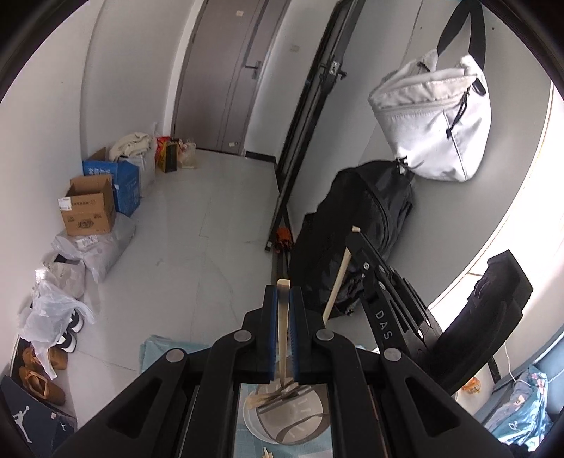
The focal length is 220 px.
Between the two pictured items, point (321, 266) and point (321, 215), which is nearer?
point (321, 266)

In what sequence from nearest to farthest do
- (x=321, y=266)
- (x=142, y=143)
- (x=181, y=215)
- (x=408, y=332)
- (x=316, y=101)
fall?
(x=408, y=332) → (x=321, y=266) → (x=316, y=101) → (x=142, y=143) → (x=181, y=215)

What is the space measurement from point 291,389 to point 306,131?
2.755ft

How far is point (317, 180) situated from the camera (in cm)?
104.4

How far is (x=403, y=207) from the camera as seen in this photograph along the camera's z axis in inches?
16.17

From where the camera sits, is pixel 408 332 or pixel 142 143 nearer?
pixel 408 332

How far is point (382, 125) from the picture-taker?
0.992ft

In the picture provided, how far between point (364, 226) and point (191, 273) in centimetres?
80.4

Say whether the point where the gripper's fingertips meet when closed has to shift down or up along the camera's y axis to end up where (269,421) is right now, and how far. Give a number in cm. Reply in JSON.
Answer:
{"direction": "down", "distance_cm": 18.7}

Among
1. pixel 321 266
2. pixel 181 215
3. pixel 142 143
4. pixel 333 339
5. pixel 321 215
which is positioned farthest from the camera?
pixel 181 215

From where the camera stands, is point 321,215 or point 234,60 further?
point 234,60

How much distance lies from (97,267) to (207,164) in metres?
1.43

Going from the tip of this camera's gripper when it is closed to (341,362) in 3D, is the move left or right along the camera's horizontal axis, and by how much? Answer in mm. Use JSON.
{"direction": "right", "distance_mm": 20}

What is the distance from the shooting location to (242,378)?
63mm

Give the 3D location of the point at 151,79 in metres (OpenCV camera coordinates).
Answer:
(-1.037, -1.286, 1.138)

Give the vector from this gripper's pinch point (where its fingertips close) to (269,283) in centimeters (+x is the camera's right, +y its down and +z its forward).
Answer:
(-6.0, 17.2, 90.7)

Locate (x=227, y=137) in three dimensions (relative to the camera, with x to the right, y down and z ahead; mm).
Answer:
(-583, -1106, 2096)

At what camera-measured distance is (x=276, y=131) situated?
6.887 ft

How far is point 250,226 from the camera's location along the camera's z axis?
133.5cm

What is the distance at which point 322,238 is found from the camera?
0.53 meters

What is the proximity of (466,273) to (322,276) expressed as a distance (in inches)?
12.95

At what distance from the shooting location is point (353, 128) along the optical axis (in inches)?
28.78

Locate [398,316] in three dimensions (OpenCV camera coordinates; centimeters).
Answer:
(7.4, 4.8, 11.8)

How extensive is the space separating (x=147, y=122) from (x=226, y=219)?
3.943 feet

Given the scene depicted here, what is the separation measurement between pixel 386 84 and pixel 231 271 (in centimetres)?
96.0

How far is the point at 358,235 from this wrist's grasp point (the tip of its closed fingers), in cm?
9.8

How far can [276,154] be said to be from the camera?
227.9 cm
